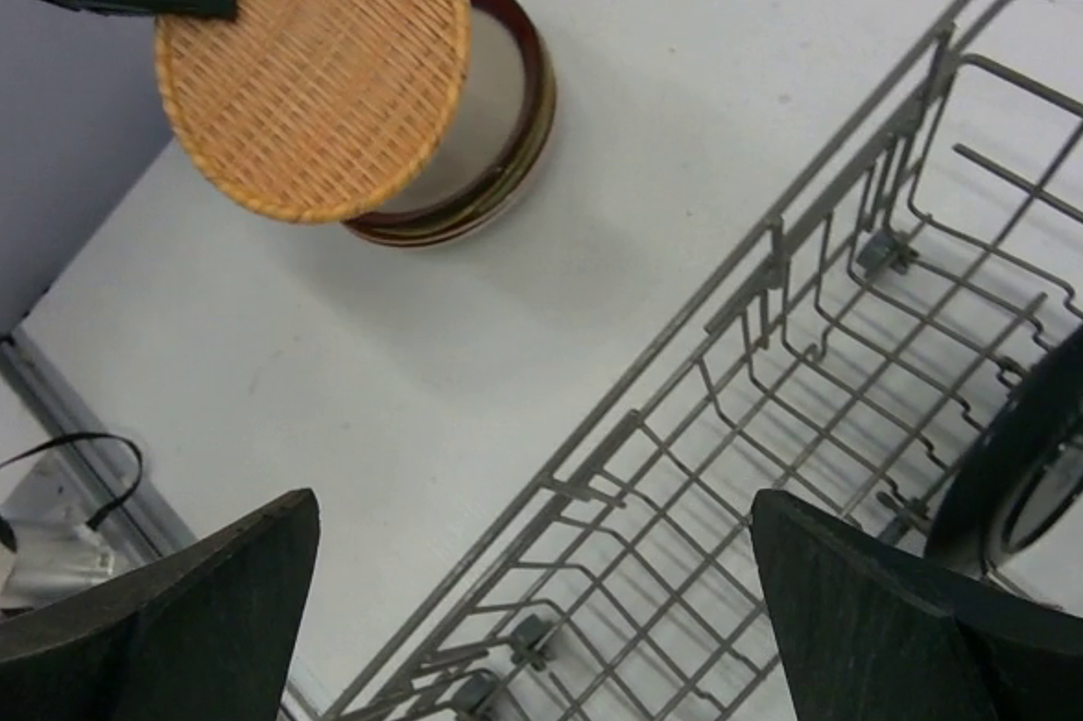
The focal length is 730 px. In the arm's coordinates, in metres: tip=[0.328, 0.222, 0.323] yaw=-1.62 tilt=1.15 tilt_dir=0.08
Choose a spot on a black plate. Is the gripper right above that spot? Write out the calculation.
Black plate: pixel (1045, 445)
Where the gripper would land: (681, 578)
Error right in the picture ~ 0.158 m
Error up in the picture ~ 0.040 m
Picture right, in the arm's axes = (cos(yaw), sin(yaw)) = (cos(-1.62), sin(-1.62)) = (-0.049, -0.999)
Picture up, in the arm's axes = (-sin(yaw), cos(yaw)) = (0.999, -0.049)
Move = error right * picture right + error up * picture up = 0.158 * (-0.049, -0.999) + 0.040 * (0.999, -0.049) = (0.032, -0.160) m
Target = tip + move = (0.328, 0.222) + (0.032, -0.160) = (0.360, 0.062) m
Distance to move = sqrt(0.032**2 + (-0.160)**2) = 0.163 m
Lined up (within 0.02 m)? 0.163 >= 0.02, so no
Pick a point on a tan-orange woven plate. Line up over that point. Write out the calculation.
Tan-orange woven plate: pixel (312, 104)
Where the gripper would land: (681, 578)
Error right in the picture ~ -0.158 m
Error up in the picture ~ 0.241 m
Picture right, in the arm's axes = (cos(yaw), sin(yaw)) = (cos(-1.62), sin(-1.62)) = (-0.049, -0.999)
Picture up, in the arm's axes = (-sin(yaw), cos(yaw)) = (0.999, -0.049)
Move = error right * picture right + error up * picture up = -0.158 * (-0.049, -0.999) + 0.241 * (0.999, -0.049) = (0.249, 0.146) m
Target = tip + move = (0.328, 0.222) + (0.249, 0.146) = (0.577, 0.368) m
Distance to move = sqrt(0.249**2 + 0.146**2) = 0.289 m
Lined up to begin with (within 0.02 m)? 0.289 >= 0.02, so no
